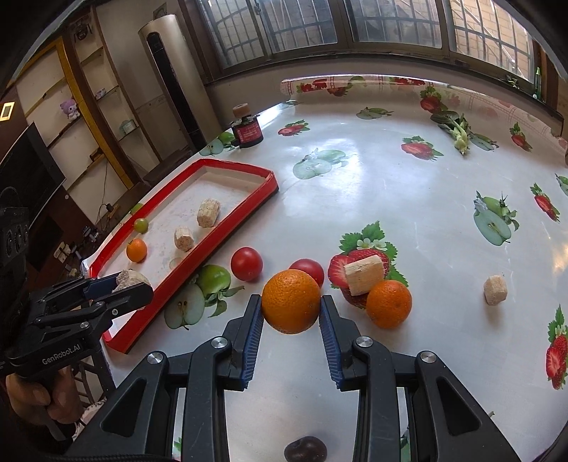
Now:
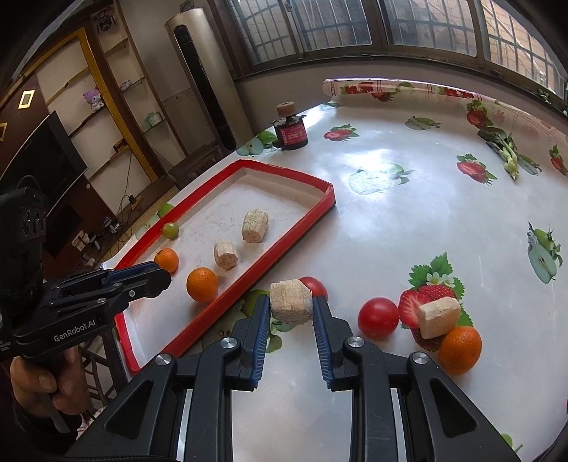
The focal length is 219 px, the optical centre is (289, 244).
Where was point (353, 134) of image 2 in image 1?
[305, 128]
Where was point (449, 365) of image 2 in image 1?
[375, 317]
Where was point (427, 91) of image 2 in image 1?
[378, 82]
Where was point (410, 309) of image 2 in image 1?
[340, 270]
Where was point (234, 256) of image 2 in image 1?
[190, 238]
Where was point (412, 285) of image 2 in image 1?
[342, 250]
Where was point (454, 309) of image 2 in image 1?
[375, 264]
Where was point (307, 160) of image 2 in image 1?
[260, 155]
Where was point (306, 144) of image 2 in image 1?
[261, 140]
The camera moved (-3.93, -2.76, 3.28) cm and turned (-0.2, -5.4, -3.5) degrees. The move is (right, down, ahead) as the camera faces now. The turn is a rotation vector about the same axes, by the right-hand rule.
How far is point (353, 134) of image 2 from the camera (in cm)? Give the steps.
In image 1: (305, 128)
Lens distortion: too large to triangulate
Estimated depth ≈ 38.5 cm
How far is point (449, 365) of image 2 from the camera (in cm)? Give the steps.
In image 1: (375, 317)
Lens distortion: too large to triangulate
Estimated depth ≈ 10.5 cm
